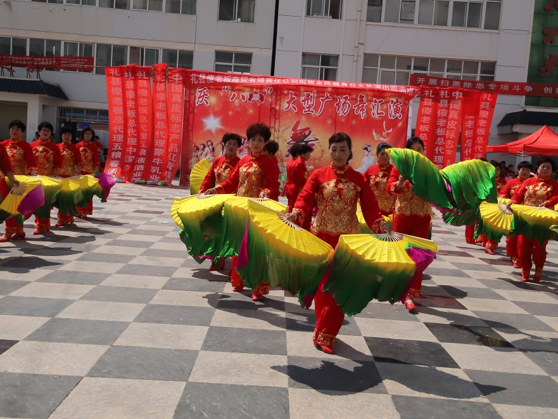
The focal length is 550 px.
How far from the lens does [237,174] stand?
16.6ft

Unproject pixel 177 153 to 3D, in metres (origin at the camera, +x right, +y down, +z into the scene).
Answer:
(-2.65, -1.47, 14.25)

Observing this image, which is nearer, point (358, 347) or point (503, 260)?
point (358, 347)

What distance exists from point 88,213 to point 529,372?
284 inches

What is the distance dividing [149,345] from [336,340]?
127cm

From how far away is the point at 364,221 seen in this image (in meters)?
3.97

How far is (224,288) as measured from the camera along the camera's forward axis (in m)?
5.16

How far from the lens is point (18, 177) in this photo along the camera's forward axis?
6.72 m

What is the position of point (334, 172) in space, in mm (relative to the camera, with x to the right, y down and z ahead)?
(384, -259, 3824)

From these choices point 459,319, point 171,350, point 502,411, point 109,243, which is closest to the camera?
point 502,411

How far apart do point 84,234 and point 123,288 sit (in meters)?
2.91

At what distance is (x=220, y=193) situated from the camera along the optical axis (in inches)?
196

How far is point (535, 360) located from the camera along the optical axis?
3.74 metres

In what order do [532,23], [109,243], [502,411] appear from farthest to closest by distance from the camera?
1. [532,23]
2. [109,243]
3. [502,411]

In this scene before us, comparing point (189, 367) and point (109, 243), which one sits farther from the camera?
point (109, 243)

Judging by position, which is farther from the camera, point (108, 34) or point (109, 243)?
point (108, 34)

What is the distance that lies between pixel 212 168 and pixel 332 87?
8.74 m

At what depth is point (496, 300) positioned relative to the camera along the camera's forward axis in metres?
5.41

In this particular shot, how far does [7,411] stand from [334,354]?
1921 millimetres

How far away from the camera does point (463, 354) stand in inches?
149

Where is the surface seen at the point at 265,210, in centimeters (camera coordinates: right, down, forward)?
(-9, 0, 354)

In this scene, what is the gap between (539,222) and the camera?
229 inches

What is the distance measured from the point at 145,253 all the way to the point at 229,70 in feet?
46.8
